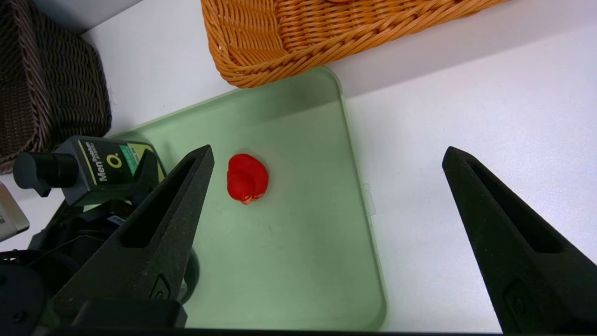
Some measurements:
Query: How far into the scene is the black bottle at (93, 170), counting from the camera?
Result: Around 0.292 m.
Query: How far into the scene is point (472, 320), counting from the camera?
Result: Around 0.260 m.
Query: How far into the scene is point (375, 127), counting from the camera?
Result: Around 0.293 m.
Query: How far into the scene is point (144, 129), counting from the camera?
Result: Around 0.394 m.
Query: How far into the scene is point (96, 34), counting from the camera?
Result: Around 0.434 m.
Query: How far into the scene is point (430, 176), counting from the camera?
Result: Around 0.275 m.
